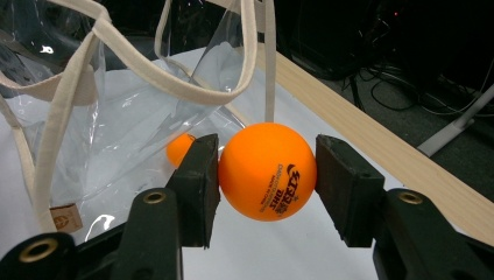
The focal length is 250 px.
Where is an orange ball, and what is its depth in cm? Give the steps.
Position in the image: (177, 148)
Opposite edges: (170, 161), (187, 133)
Apparent span = sqrt((187 - 170)**2 + (161 - 133)**2) = 33 px
True span ~ 3.6 cm
Distance = focal length * true span / apparent span = 250 * 3.6 / 33 = 27.3 cm
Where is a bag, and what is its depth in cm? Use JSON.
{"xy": [105, 117], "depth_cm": 34.4}
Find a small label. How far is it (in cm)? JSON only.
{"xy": [65, 215], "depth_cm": 20.8}
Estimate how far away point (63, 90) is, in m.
0.149
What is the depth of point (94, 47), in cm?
14.1
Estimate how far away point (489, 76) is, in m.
1.327
